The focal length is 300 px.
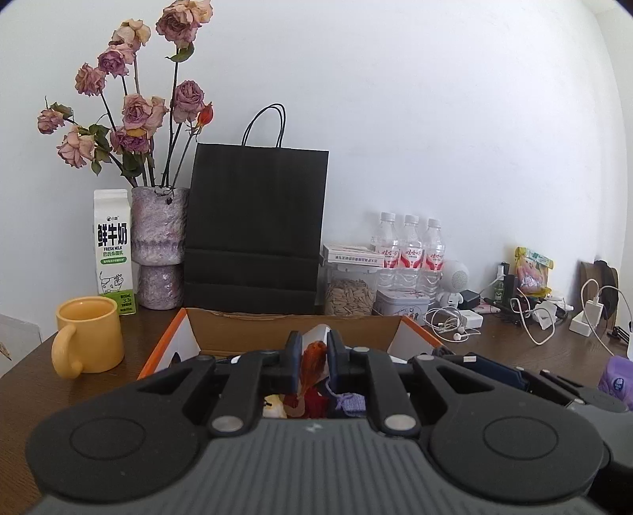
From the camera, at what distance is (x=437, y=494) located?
36 millimetres

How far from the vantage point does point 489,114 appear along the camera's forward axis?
0.665 metres

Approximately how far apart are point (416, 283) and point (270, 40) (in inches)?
26.80

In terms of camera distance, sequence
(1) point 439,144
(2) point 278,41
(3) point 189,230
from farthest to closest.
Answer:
(1) point 439,144 → (2) point 278,41 → (3) point 189,230

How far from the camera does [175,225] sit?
50.6cm

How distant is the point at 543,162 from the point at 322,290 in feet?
2.794

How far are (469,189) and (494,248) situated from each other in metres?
0.192

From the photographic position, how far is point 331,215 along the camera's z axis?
2.147 feet

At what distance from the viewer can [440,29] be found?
0.594 metres

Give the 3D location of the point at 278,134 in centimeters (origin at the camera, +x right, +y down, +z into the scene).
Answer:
(-7.9, -28.3, 59.6)

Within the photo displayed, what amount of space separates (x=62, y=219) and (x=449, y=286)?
100.0 cm

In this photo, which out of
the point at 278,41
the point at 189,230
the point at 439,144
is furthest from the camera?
the point at 439,144

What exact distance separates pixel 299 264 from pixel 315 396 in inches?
12.15

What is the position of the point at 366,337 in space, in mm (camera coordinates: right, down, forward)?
(79, 110, 433)

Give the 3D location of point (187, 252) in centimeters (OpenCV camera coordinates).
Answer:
(-23.7, -2.2, 51.6)

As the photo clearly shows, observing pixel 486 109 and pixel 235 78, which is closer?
pixel 235 78

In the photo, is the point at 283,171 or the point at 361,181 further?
the point at 361,181

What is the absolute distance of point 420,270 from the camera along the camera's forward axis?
66.1cm

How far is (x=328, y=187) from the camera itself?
642 millimetres

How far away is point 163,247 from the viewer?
1.633 ft

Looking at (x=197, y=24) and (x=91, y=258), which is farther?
(x=91, y=258)

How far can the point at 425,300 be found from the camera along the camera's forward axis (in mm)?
585

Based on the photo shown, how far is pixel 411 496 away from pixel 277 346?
38.4 cm
